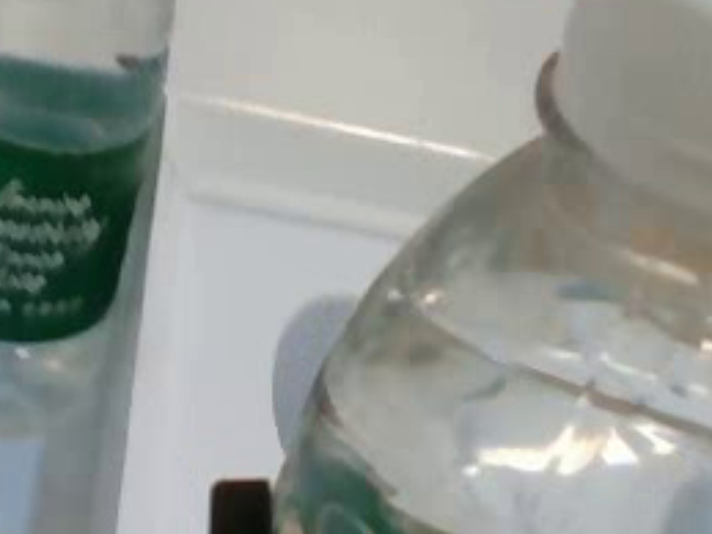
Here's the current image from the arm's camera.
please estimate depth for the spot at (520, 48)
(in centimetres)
75.2 centimetres
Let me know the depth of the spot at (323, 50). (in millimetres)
702 millimetres
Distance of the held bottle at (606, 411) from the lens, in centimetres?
14.5 centimetres
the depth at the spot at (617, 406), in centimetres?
14.5 centimetres
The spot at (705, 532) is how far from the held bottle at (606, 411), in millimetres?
13 millimetres
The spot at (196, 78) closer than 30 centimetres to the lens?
No
